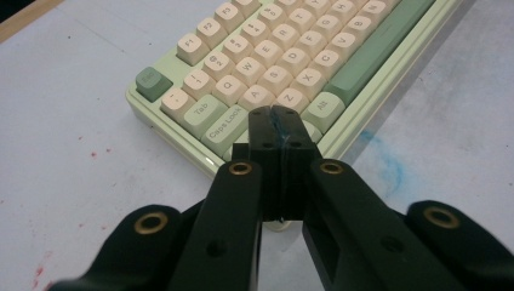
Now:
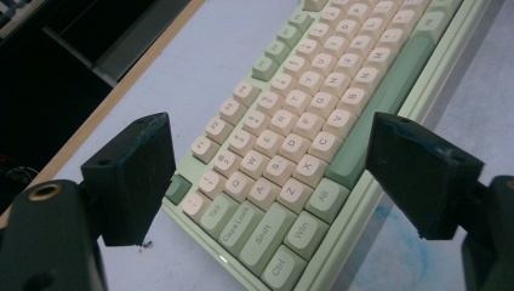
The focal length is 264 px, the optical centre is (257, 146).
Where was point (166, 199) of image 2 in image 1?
[139, 94]
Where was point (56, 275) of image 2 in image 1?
on the gripper
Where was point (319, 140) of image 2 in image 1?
[322, 56]
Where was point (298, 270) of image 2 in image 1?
hidden
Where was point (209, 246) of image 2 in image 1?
[189, 145]
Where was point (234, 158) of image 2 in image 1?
[228, 61]
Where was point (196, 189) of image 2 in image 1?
[180, 87]
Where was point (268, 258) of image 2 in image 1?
hidden
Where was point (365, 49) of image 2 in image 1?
out of view
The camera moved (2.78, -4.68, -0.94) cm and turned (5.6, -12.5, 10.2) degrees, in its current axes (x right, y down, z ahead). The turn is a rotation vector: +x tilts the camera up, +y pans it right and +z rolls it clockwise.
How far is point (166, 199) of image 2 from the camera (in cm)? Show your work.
Match in image 1: (139, 94)
Lens distortion: small
Without the rotation = (139, 94) rotated by (-5.6, 12.5, -10.2) degrees = (199, 138)
Shift in y = 138 - 199 = -61 px
Pixels from centre = 138 - 146 = -8 px
Depth = (focal length * move down - pixels from centre * move ahead) / shift = (264 * (-4.68) - (-8) * (-0.94)) / (-61) = (-1235.52 - 7.52) / (-61) = -1243.04 / (-61) = 20.4 cm
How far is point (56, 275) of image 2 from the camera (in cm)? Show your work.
Match in image 1: it moves with the camera, so can't triangulate
Estimated depth ≈ 4.7 cm
